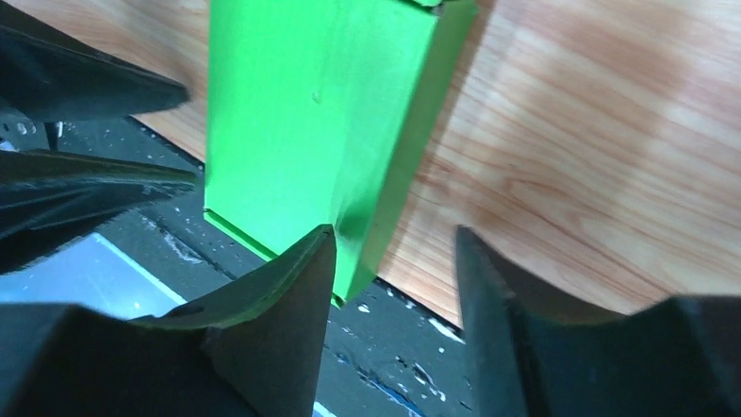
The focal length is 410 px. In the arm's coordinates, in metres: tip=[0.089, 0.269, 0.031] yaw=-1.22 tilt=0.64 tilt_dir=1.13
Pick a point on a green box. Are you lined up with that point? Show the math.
Green box: at (338, 37)
Where the gripper would land if lowered vertically: (390, 226)
Offset right in the picture ≈ -0.007 m
Offset up in the picture ≈ 0.070 m
Picture right, in the arm's axes = (cos(yaw), sin(yaw)) = (cos(-1.22), sin(-1.22)) = (0.344, -0.939)
Picture up, in the arm's axes = (-sin(yaw), cos(yaw)) = (0.939, 0.344)
Move = offset right * picture right + offset up * picture up = -0.007 * (0.344, -0.939) + 0.070 * (0.939, 0.344) = (0.063, 0.031) m
Target = tip + move = (0.089, 0.269) + (0.063, 0.031) = (0.152, 0.300) m
Length of the move = sqrt(0.063^2 + 0.031^2) = 0.070 m
Lined up (within 0.02 m)? 0.070 >= 0.02, so no
